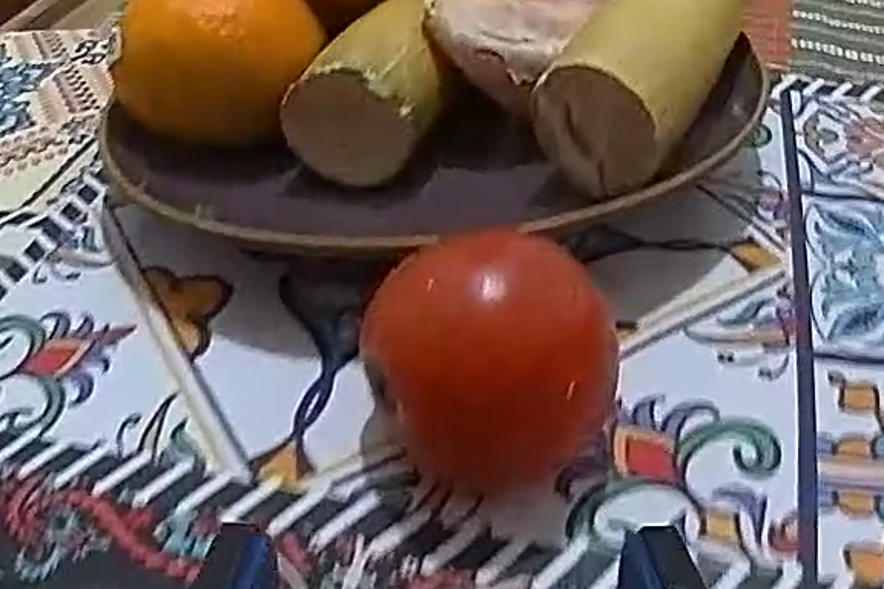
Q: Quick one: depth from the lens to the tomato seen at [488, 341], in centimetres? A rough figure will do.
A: The tomato seen at [488, 341] is at a depth of 16 cm.
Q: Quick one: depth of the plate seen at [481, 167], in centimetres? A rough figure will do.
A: The plate seen at [481, 167] is at a depth of 25 cm.
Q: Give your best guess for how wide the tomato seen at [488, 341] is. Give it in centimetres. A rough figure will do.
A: The estimated width of the tomato seen at [488, 341] is 4 cm.
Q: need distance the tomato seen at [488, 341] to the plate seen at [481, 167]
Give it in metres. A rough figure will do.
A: A string stretched from the tomato seen at [488, 341] to the plate seen at [481, 167] would measure 0.10 m.
